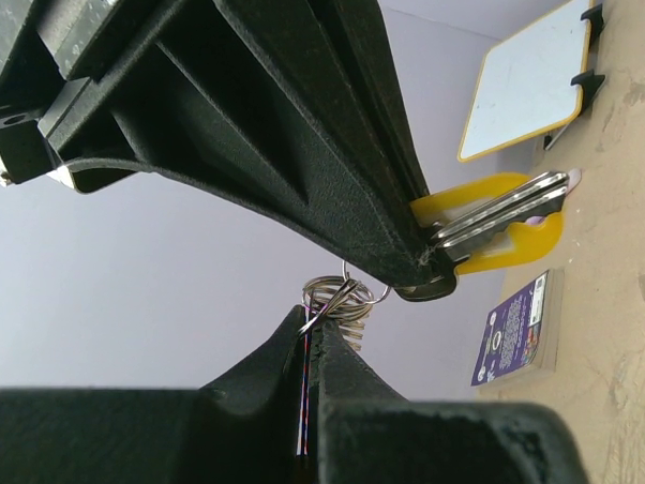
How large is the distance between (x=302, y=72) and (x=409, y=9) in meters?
0.959

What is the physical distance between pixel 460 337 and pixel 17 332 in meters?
0.758

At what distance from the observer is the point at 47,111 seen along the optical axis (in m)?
0.125

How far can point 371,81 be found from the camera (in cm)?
9.3

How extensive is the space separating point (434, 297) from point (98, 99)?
0.099m

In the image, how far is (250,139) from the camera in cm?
9.8

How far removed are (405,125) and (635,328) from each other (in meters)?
0.371

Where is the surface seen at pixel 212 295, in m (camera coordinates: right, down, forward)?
(-0.192, 0.093, 0.735)

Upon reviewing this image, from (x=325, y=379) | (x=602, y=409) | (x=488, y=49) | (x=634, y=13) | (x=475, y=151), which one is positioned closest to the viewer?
(x=325, y=379)

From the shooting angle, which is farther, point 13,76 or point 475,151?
point 475,151

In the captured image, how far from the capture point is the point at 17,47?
99 millimetres

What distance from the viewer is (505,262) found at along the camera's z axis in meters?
0.093

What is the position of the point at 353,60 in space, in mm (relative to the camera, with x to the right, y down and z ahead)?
(7, -39, 90)

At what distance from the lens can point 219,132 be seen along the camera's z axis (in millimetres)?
107

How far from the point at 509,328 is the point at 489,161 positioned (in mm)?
371

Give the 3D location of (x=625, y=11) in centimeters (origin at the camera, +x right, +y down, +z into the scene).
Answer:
(43.5, -33.2, 58.4)

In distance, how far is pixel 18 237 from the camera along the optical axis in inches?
29.74

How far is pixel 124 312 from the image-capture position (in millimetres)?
726

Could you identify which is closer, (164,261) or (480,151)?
(480,151)

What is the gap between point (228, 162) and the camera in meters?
0.111

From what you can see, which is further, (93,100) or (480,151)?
(480,151)

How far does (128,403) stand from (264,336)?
70.9 cm

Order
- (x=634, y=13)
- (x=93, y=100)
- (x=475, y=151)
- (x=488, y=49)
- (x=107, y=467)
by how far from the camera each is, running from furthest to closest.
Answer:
(x=488, y=49), (x=475, y=151), (x=634, y=13), (x=93, y=100), (x=107, y=467)
